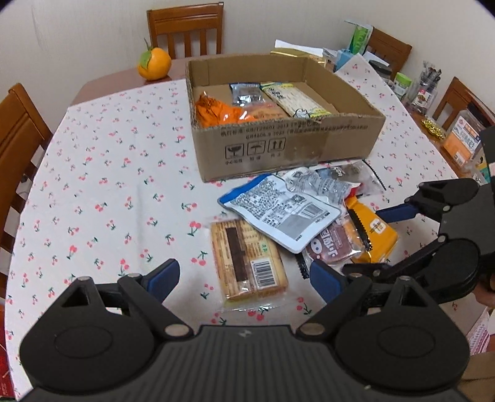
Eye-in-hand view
Turned upside down by a half turn, would the image show the orange fruit @ (154,62) in its left half? -> no
Cutting the photo along a vertical line between the yellow packet @ (374,232) and the pale noodle pack @ (294,99), which half, left or right, would the yellow packet @ (374,232) end up in? -> right
If we keep only the pixel columns to the left of the tan biscuit pack @ (247,263)'s center, is the orange fruit @ (154,62)'s center kept? -> yes
If the two objects were slid sideways until they lined up along the camera's line of sight, which would block the other from view, the pale noodle pack @ (294,99) or the brown packet @ (331,247)? -> the brown packet
Listing them left to right as the camera sees them, which should I name first, the white-and-blue pouch or the yellow packet @ (374,232)? -> the white-and-blue pouch
A rangefinder aimed at the white-and-blue pouch accidentally measured the silver packet @ (245,92) instead. Is the resulting reading for the white-and-blue pouch too high or too low? -> too high
